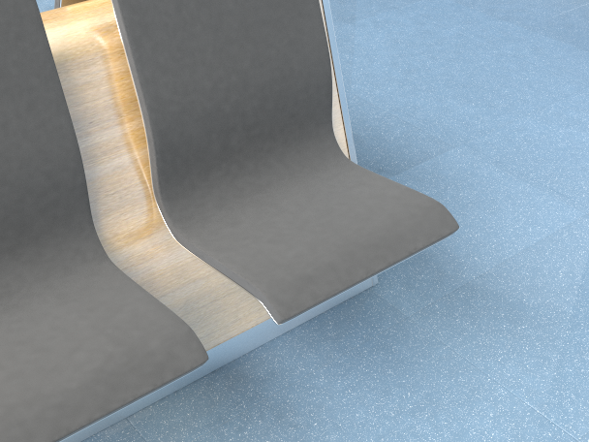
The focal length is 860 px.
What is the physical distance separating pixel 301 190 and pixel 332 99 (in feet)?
0.94

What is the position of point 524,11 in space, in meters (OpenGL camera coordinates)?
(1.01, 0.93, -3.89)

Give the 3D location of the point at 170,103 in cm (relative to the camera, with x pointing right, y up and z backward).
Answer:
(-25, 24, -174)

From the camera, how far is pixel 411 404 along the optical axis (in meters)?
1.95

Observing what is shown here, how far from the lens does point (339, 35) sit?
143 inches

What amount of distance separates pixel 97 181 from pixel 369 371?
2.55ft

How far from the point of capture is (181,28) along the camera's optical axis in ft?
5.71

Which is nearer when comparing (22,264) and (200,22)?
(22,264)

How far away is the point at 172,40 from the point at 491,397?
106 centimetres

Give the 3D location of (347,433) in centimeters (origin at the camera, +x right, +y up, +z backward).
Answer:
(11, -46, -187)

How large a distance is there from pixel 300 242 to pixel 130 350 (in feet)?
1.46

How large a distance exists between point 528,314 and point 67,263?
118 cm

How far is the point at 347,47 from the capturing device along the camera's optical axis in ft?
11.6

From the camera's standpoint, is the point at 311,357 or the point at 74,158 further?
the point at 311,357

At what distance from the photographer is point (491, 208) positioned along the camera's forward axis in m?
2.60

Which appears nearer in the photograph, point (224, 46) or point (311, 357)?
point (224, 46)

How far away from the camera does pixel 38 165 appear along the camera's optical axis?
1.59 meters

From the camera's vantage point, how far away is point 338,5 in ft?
12.8

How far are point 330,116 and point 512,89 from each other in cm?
142

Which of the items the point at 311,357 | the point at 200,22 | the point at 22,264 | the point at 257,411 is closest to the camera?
the point at 22,264

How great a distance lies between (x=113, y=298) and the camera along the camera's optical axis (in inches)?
63.2

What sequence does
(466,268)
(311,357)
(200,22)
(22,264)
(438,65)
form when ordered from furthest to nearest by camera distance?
(438,65), (466,268), (311,357), (200,22), (22,264)

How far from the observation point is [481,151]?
2.87 metres
